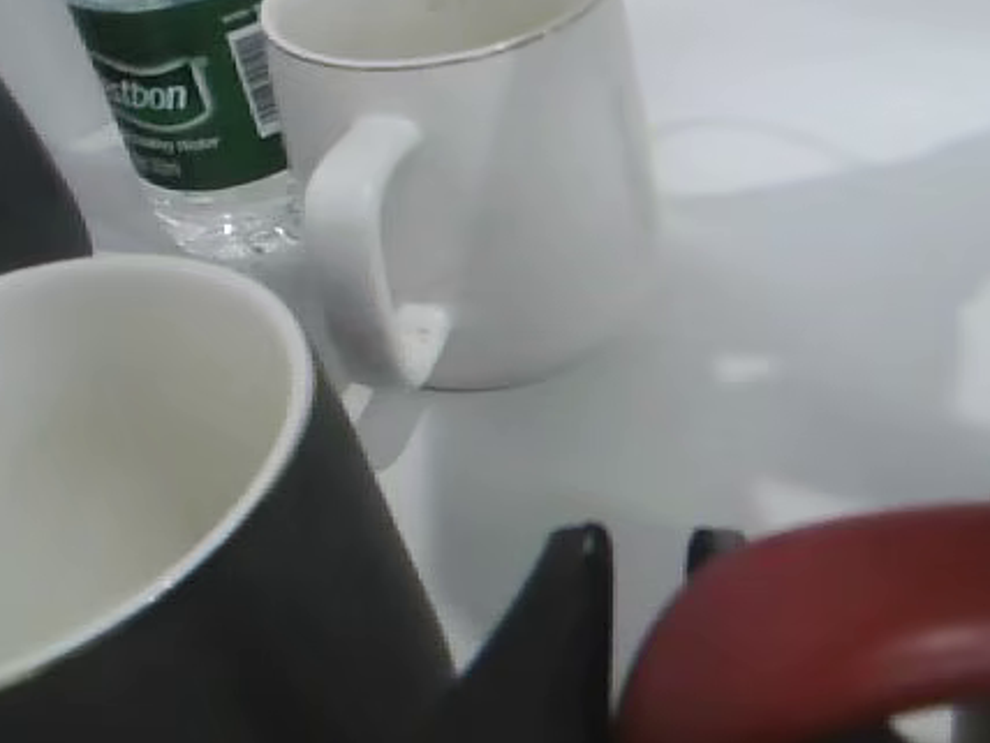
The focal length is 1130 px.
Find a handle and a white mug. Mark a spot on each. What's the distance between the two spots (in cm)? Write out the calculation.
Handle: pixel (392, 343), depth ≈ 22.9 cm
White mug: pixel (452, 68), depth ≈ 22.8 cm
Offset across the image ≈ 5.6 cm
Depth offset = 22.9 − 22.8 = 0.1 cm
Distance = √(offset across the image² + depth offset²) = √(5.6² + 0.1²) = 5.6 cm
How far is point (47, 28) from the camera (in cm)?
39.2
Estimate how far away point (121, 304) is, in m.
0.178
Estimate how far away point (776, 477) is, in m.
0.245
